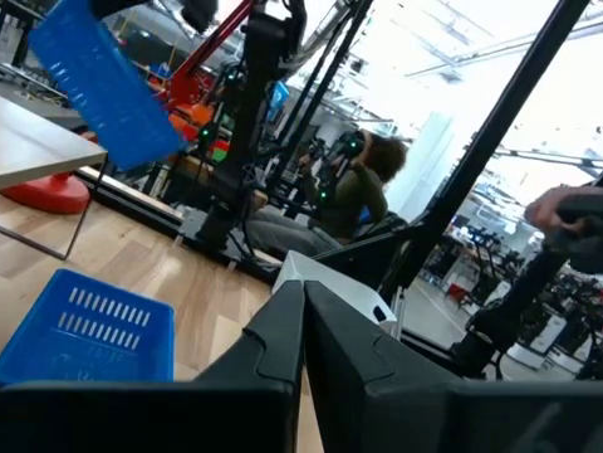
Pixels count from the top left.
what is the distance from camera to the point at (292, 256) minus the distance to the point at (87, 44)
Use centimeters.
39.0
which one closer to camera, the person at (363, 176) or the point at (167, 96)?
point at (167, 96)
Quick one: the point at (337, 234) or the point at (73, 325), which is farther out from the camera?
point at (337, 234)
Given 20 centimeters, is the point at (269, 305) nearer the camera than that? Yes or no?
Yes.
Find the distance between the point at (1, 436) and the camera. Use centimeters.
3.2
